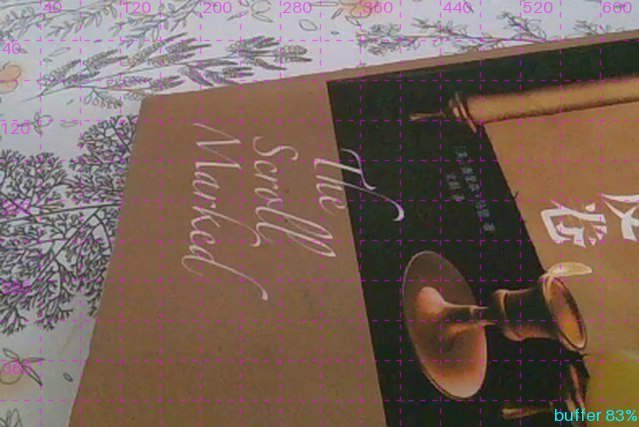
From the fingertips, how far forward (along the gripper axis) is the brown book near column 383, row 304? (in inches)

Estimated 2.0 in.

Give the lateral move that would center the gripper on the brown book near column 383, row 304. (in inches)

Looks like 1.1 in to the right.

